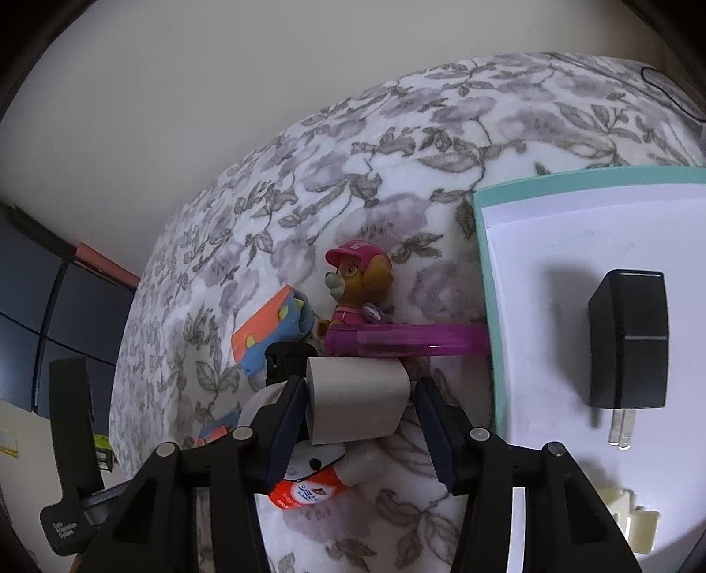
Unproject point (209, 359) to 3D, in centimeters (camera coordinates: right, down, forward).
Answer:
(-15.1, 5.0, 24.4)

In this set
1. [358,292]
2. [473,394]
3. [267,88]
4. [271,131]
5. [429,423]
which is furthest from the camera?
[271,131]

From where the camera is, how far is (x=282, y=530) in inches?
5.43

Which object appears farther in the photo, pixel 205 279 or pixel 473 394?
pixel 205 279

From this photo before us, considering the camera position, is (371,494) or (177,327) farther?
(177,327)

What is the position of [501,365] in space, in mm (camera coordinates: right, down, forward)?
(57, 22, 96)

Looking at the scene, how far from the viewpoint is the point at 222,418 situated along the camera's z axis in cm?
20.0

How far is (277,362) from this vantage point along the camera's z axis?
149 mm

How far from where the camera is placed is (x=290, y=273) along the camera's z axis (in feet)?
0.726

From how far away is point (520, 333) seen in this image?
115 mm

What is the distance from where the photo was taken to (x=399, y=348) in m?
0.121

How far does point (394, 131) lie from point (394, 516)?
1.013 ft

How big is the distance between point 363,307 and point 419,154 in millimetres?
148

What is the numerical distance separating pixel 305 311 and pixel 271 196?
0.615 ft

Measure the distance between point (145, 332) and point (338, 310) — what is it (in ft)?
1.571

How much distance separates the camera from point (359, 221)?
20.0 cm

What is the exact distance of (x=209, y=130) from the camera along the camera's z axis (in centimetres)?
40.2

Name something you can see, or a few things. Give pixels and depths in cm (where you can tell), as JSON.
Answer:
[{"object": "teal-rimmed white tray", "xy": [486, 281], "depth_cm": 10.6}, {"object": "black charger", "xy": [628, 343]}, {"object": "purple pen", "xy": [405, 342], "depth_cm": 12.1}, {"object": "white charger cube", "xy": [355, 399], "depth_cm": 10.7}, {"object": "orange-and-white glue tube", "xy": [309, 489], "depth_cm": 12.1}]
